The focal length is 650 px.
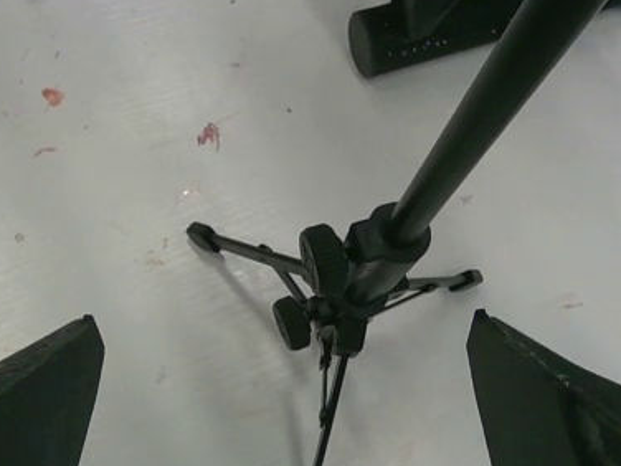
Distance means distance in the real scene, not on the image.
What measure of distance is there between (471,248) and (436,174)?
233 millimetres

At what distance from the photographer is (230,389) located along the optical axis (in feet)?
1.083

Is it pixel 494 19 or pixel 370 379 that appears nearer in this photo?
pixel 370 379

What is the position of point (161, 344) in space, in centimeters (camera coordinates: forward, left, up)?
(33.4, 7.7, -5.8)

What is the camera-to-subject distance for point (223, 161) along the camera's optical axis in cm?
37.2

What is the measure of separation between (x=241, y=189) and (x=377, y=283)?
0.175m

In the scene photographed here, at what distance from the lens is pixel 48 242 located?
34.5 centimetres

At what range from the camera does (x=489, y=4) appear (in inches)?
15.59

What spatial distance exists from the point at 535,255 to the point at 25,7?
1.106ft

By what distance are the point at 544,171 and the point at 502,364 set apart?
29.6 cm

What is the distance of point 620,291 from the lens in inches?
14.71

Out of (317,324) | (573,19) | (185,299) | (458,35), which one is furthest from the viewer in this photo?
(458,35)

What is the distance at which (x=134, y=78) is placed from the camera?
0.383 meters

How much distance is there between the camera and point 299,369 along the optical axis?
338 millimetres

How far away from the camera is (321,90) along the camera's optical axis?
395 mm

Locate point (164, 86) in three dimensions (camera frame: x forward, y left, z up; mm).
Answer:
(384, 86, 86)

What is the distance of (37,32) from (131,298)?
17.4 centimetres

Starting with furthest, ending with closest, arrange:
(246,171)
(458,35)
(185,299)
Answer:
(458,35) → (246,171) → (185,299)

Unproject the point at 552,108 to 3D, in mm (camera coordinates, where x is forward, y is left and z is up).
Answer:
(410, -153, 79)

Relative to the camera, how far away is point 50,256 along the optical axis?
342mm

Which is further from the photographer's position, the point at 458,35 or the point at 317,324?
the point at 458,35

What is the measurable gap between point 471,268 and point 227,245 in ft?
0.463

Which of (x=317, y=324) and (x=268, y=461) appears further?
(x=268, y=461)
